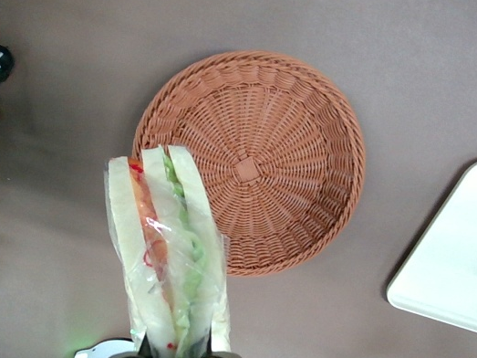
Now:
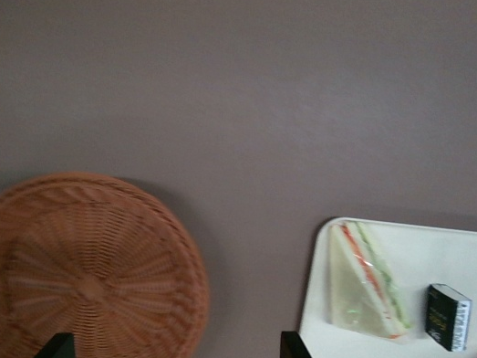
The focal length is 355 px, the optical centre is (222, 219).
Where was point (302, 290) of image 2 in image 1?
[427, 218]
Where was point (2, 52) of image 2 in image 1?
out of view
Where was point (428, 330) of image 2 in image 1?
out of view
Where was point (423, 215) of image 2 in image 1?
out of view
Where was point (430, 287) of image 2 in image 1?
out of view
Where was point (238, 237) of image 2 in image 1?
[391, 155]
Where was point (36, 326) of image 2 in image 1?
hidden
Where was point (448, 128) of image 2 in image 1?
out of view
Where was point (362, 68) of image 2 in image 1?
out of view
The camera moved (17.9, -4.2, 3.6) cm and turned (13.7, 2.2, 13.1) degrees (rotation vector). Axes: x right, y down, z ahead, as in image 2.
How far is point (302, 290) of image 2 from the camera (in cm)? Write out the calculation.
Same point in image 1: (427, 218)
Lens distortion: small
Without the rotation = (427, 218) rotated by (-13.7, -2.2, -13.1) degrees = (416, 257)
Parallax in x = 416 - 302 = 114 px
Pixels from centre = 416 - 222 = 194 px
Depth = (focal length · move right - pixels from centre · move ahead) / parallax = (355 · 17.9 - 194 · 3.6) / 114 = (6354.5 - 698.4) / 114 = 5656.1 / 114 = 49.6 cm
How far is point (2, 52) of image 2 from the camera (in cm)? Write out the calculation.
Same point in image 1: out of view, so can't triangulate
Estimated depth ≈ 40.2 cm
